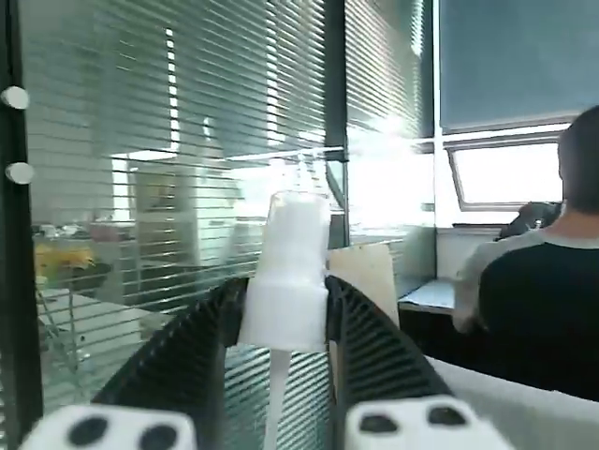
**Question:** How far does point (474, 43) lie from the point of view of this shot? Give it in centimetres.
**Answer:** 185.9 cm

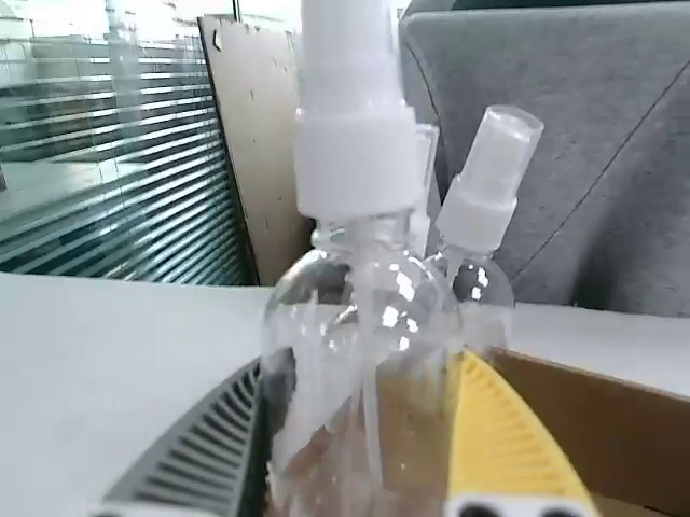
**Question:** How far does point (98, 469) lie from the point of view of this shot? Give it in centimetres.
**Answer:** 21.0 cm

